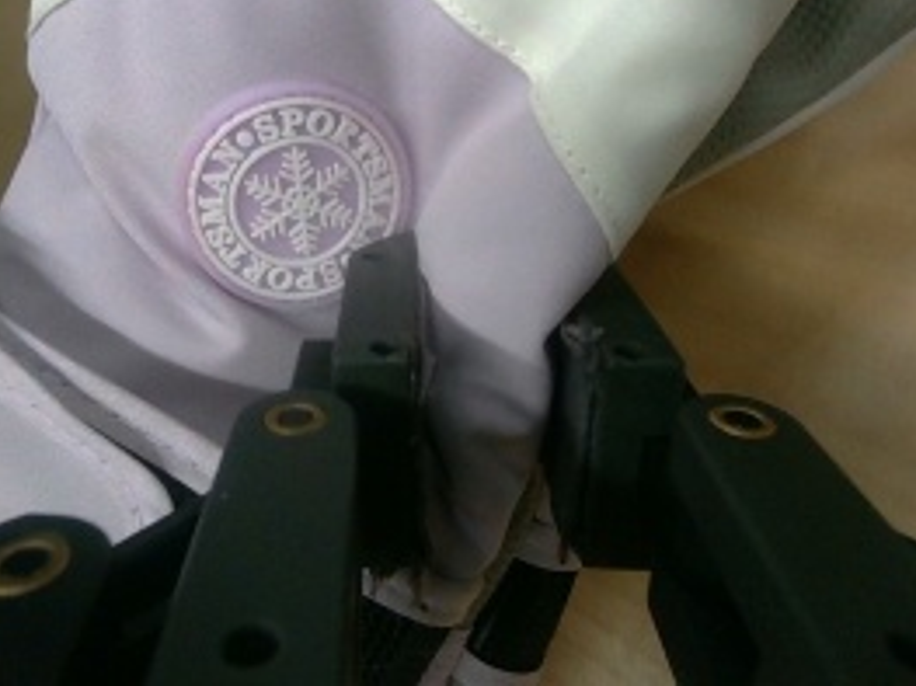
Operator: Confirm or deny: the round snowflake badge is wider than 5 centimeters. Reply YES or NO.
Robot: NO
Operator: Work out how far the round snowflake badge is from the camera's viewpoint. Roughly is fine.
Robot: The distance from the camera to the round snowflake badge is 9 centimeters.
